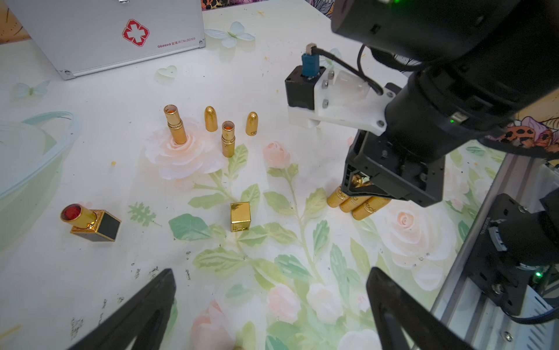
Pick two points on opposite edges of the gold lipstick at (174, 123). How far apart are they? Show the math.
Physical size: about 5.7 cm
Edge pixels: (169, 104), (180, 144)
Apparent size = sqrt((180 - 169)^2 + (144 - 104)^2) = 41 px
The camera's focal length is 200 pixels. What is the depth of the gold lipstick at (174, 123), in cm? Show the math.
Depth = focal length * physical size / apparent size = 200 * 5.7 / 41 = 27.8 cm
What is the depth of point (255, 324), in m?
0.211
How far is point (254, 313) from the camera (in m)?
0.216
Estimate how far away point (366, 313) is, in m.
0.234
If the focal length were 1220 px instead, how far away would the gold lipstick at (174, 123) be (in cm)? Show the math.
Depth = focal length * physical size / apparent size = 1220 * 5.7 / 41 = 169.6 cm
